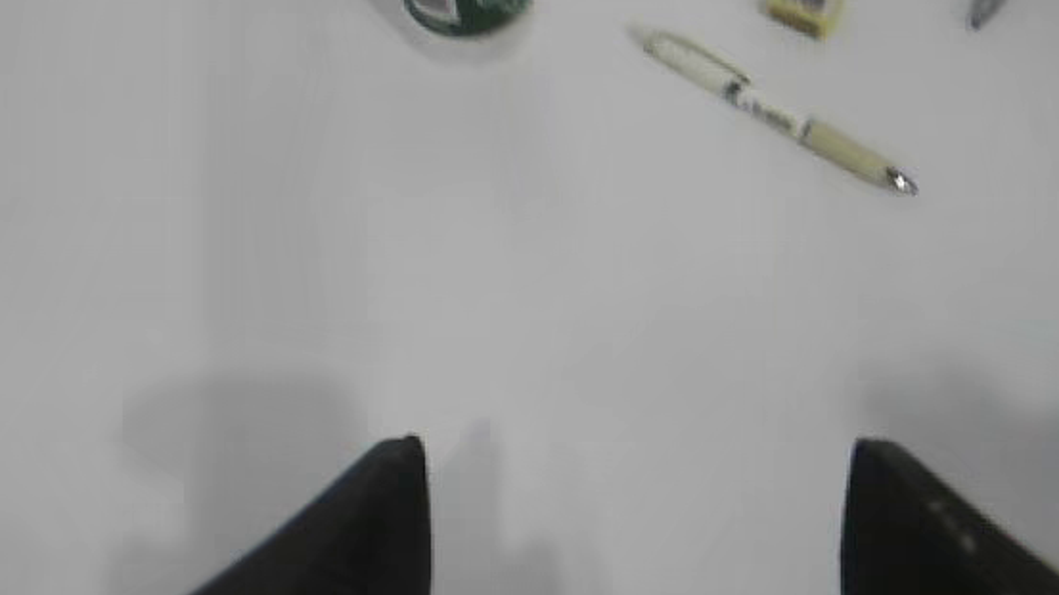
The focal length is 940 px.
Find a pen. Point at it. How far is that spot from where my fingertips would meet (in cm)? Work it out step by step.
Where the fingertips would meet: pixel (634, 531), depth ≈ 12.0 cm
Pen: pixel (675, 50), depth ≈ 43.9 cm
Forward = object depth − fingertip depth = 43.9 − 12.0 = 31.9 cm
Right of the fingertips ≈ 2.6 cm
Down from the fingertips ≈ -13.0 cm
Total distance = √(forward² + right² + down²) = √(31.9² + 2.6² + (-13.0)²) = 34.5 cm
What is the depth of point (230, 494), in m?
0.35
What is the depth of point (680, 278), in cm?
39.3
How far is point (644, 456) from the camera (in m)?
0.36
